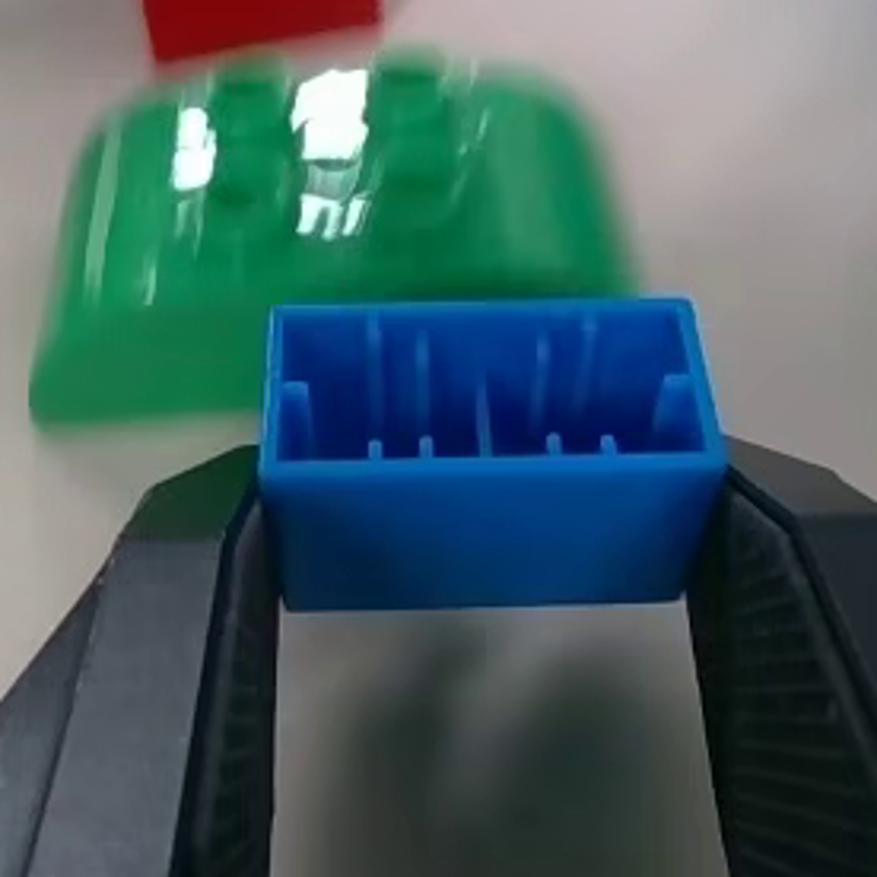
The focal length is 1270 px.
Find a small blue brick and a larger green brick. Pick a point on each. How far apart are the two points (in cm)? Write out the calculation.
Small blue brick: at (579, 500), depth ≈ 8.7 cm
Larger green brick: at (255, 189), depth ≈ 12.1 cm
Difference in the image plane ≈ 3.8 cm
Depth difference = 12.1 - 8.7 = 3.4 cm
Straight-line distance = √(difference in the image plane² + depth difference²) = √(3.8² + 3.4²) = 5.1 cm
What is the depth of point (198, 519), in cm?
8.0
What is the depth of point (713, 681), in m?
0.089
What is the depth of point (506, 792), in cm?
9.8
